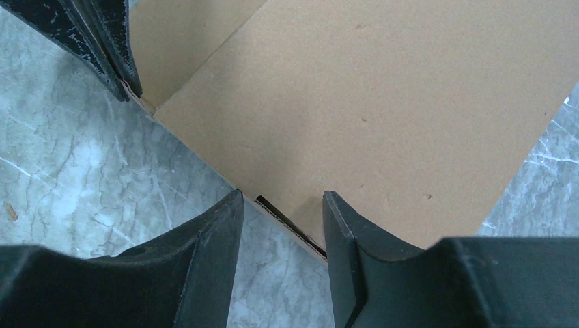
### How deep is the plain brown corrugated cardboard box @ (384, 102) relative to the fingertips, in the gripper's pointing direction?
1.8 inches

### I need to line up with the plain brown corrugated cardboard box @ (384, 102). How far sideways?
right 2.1 inches

